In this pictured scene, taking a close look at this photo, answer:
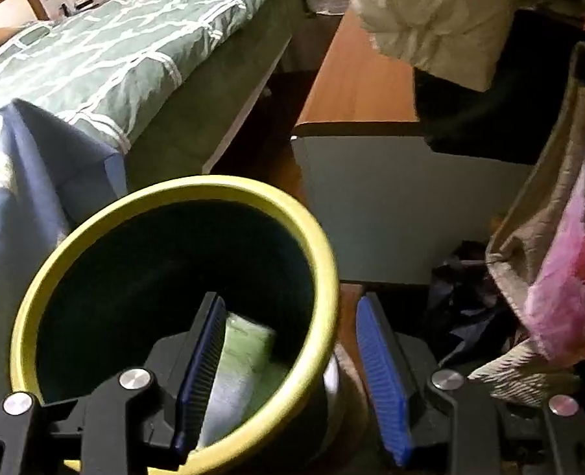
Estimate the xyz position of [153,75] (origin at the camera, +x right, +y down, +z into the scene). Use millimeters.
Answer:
(-346, -397, 888)

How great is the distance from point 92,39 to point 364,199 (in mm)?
1451

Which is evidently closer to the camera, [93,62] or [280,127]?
[93,62]

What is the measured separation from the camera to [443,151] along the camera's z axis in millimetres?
351

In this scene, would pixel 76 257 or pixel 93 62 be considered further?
pixel 93 62

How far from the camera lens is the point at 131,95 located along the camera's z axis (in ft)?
2.71

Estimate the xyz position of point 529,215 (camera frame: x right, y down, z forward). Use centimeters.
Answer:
(14.7, -1.1, 21.6)

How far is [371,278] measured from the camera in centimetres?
79.3

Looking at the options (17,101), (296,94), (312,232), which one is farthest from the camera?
(296,94)

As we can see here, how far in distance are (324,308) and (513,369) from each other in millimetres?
185

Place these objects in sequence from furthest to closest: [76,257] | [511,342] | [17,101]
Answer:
1. [511,342]
2. [17,101]
3. [76,257]

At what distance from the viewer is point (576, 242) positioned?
5.05 inches

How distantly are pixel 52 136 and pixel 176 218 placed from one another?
0.30 metres

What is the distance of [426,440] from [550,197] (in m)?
0.18

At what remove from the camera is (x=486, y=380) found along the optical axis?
1.017 feet

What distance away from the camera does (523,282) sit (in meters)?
0.24

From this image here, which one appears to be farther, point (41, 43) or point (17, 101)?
point (41, 43)

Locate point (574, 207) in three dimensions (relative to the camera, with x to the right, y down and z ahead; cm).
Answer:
(11.7, -1.0, 13.5)

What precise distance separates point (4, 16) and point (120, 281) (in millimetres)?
3107

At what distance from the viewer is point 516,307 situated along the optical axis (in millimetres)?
233

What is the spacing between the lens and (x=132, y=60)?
921 mm

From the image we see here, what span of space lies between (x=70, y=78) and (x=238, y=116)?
591 millimetres

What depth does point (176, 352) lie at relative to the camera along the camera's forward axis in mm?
92
